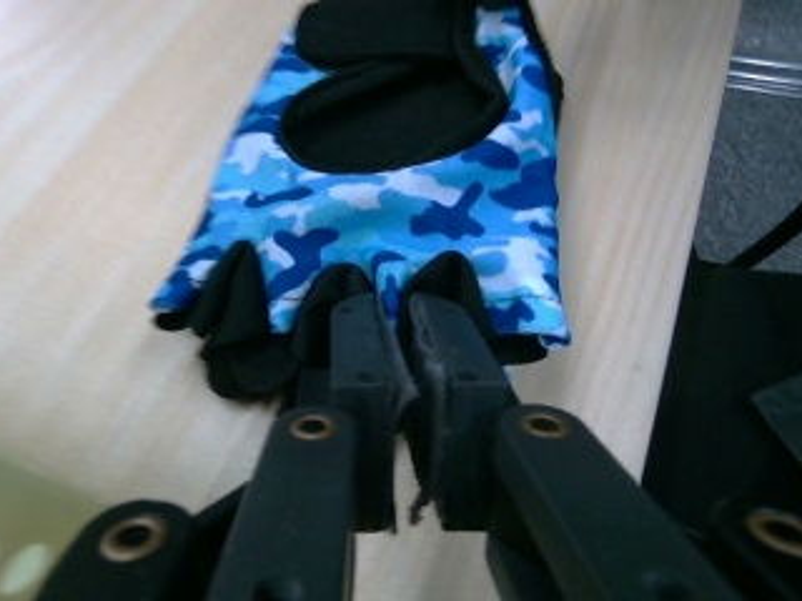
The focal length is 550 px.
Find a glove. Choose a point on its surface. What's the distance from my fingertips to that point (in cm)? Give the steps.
Where the fingertips would meet: pixel (397, 336), depth ≈ 11.4 cm
Glove: pixel (384, 194), depth ≈ 12.6 cm
Forward = object depth − fingertip depth = 12.6 − 11.4 = 1.2 cm
Right of the fingertips ≈ -0.2 cm
Down from the fingertips ≈ -3.2 cm
Distance = √(forward² + right² + down²) = √(1.2² + (-0.2)² + (-3.2)²) = 3.4 cm
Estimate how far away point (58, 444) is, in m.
0.14
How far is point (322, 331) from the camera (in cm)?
10.2
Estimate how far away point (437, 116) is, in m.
0.14
